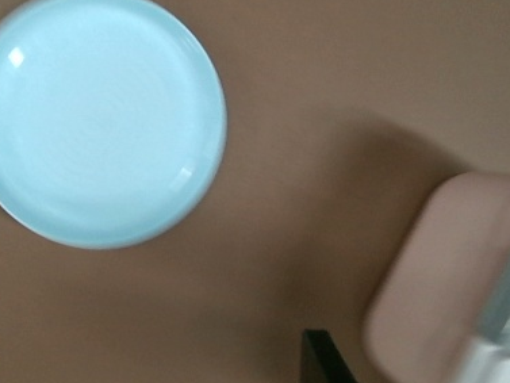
Operator question: how far should I jog the arm left/right and up/down to center on the empty blue plate seen at 95,114?
A. right by 53 mm, then up by 76 mm B. left by 53 mm, then down by 76 mm C. left by 53 mm, then up by 76 mm D. right by 53 mm, then down by 76 mm
C
After a 400 mm push forward along its pointing axis, is the end effector still shy of the empty blue plate seen at 95,114?
A. No B. Yes
A
